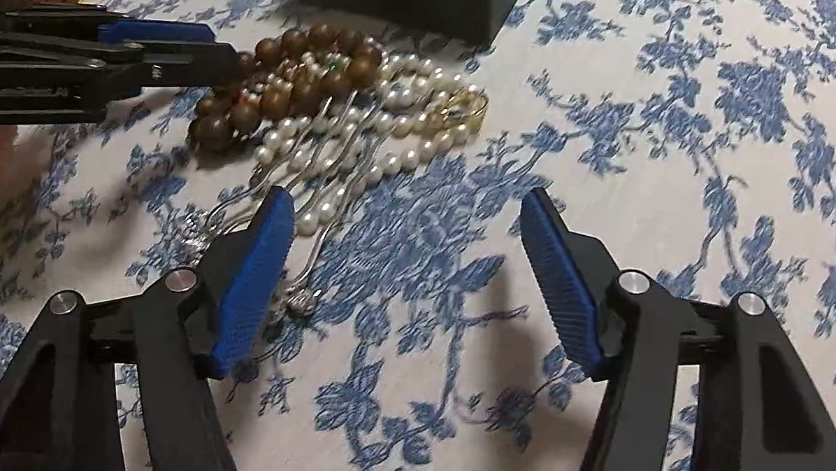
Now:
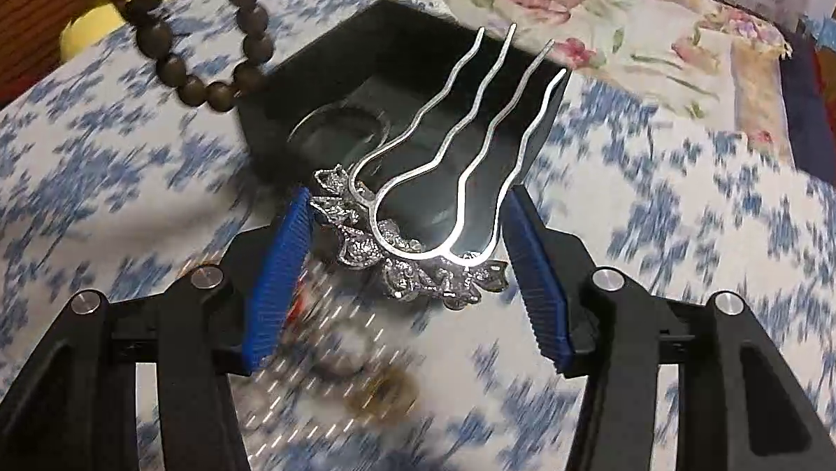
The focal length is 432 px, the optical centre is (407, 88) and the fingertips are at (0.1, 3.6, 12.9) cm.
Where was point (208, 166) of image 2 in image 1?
[254, 8]
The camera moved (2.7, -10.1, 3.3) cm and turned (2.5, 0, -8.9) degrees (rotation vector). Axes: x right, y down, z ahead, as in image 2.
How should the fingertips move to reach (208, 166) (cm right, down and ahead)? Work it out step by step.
Same point in image 1: (254, 8)
Lens distortion: too large to triangulate
Estimated depth ≈ 23.5 cm
Right of the camera ≈ -11.9 cm
Down from the camera ≈ 4.7 cm
From the fingertips = (right, down, depth) − fingertips = (-11.9, 4.7, 23.5) − (0.1, 3.6, 12.9) = (-12.0, 1.1, 10.6) cm
Is that point where the fingertips would close? no
